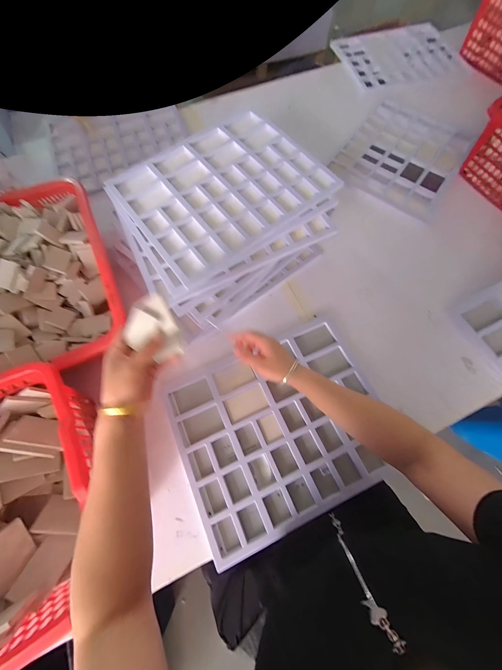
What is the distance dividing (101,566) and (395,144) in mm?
1157

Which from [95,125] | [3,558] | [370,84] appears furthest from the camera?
[370,84]

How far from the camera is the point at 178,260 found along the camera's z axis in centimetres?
46.8

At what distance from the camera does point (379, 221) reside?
24.69 inches

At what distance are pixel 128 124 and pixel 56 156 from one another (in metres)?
0.241

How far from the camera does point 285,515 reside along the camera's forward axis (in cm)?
43.8

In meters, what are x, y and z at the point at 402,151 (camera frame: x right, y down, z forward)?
(0.477, -0.574, 0.734)

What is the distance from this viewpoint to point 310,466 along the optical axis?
0.465 m

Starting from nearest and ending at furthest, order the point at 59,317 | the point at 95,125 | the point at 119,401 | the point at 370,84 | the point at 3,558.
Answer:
the point at 119,401, the point at 3,558, the point at 59,317, the point at 95,125, the point at 370,84

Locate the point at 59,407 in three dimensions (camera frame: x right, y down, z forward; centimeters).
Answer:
(-29.6, 11.2, 36.1)

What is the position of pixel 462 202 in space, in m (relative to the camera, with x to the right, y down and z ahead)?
(0.585, -0.366, 0.646)

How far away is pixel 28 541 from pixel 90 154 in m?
0.952

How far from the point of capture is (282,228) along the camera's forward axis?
500 millimetres

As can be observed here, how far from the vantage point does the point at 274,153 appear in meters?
0.556

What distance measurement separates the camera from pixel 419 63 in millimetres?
843

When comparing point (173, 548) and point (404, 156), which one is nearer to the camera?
point (173, 548)

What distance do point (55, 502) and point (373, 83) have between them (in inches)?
57.48

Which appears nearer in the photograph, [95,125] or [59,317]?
[59,317]

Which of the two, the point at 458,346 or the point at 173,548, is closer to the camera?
the point at 173,548

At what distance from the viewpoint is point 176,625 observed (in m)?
0.891

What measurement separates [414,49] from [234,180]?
100.3 centimetres

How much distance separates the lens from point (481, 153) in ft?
2.054

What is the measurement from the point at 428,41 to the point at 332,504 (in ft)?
5.114
